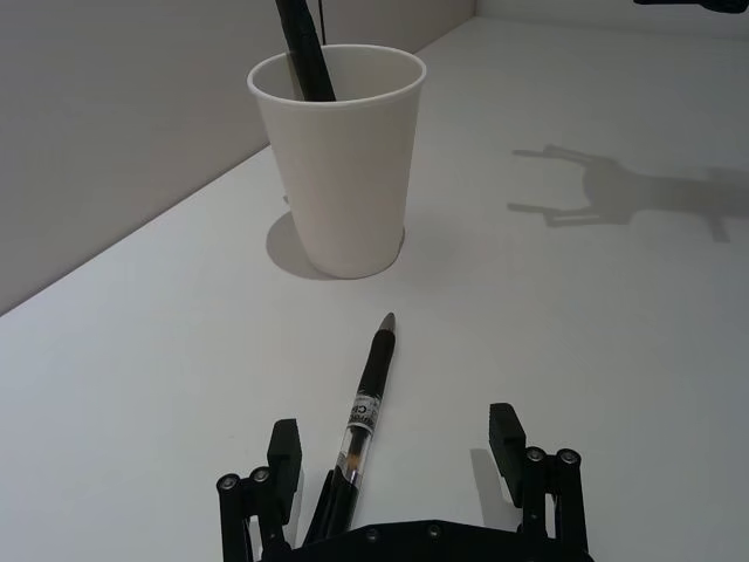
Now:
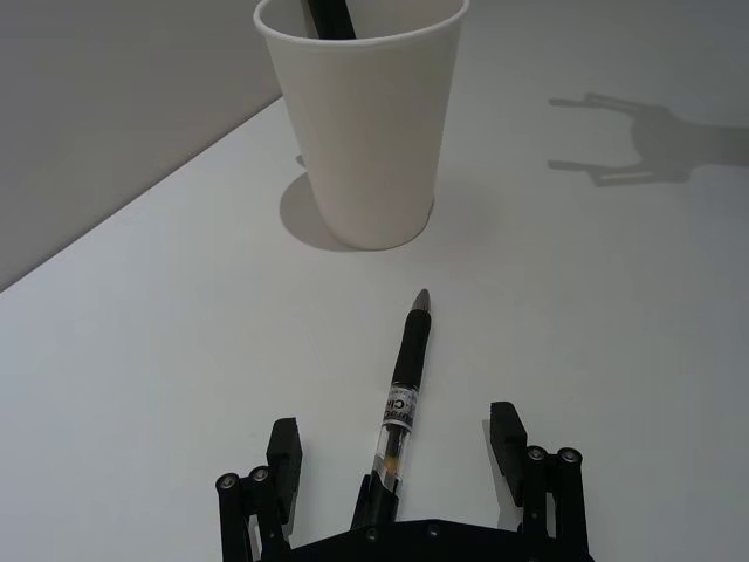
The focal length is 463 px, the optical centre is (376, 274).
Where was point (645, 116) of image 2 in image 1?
[595, 166]
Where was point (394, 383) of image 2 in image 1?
[360, 391]
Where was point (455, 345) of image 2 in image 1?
[417, 361]
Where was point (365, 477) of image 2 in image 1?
[330, 472]
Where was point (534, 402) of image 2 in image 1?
[483, 409]
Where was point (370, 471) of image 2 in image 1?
[334, 466]
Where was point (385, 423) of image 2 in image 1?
[350, 425]
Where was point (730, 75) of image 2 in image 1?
[670, 133]
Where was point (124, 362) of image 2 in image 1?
[120, 373]
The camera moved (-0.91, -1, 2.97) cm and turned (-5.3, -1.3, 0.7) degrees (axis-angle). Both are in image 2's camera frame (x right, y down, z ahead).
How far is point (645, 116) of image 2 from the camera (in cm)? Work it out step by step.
Same point in image 1: (595, 166)
Lens distortion: small
With the camera's turn undone = (595, 166) rotated by (5.3, 1.3, -0.7) degrees = (612, 115)
Parallax in x = 612 - 645 = -33 px
Pixels from centre = 612 - 376 = 236 px
Depth = (focal length · move right - pixels from centre · move ahead) / parallax = (463 · (-0.91) - 236 · 2.97) / (-33) = (-421.33 - 700.92) / (-33) = -1122.25 / (-33) = 34.0 cm
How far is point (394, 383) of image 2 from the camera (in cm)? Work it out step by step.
Same point in image 1: (360, 391)
Lens distortion: small
With the camera's turn undone = (360, 391) rotated by (5.3, 1.3, -0.7) degrees = (372, 346)
Parallax in y = 346 - 383 = -37 px
Pixels from centre = 346 - 274 = 72 px
Depth = (focal length · move down - pixels from centre · move ahead) / parallax = (463 · (-1) - 72 · 2.97) / (-37) = (-463 - 213.84) / (-37) = -676.84 / (-37) = 18.3 cm
